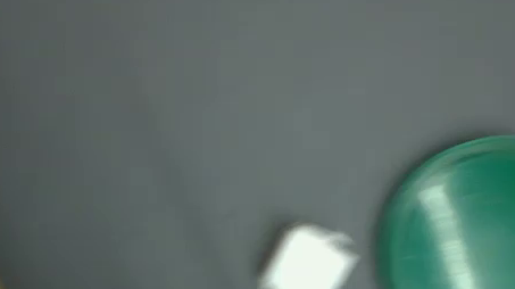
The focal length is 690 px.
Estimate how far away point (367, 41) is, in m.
0.242
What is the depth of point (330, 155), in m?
0.245
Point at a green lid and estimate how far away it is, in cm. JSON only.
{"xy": [491, 247], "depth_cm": 25.6}
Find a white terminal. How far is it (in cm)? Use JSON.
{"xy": [307, 267], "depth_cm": 24.0}
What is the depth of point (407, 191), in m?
0.250
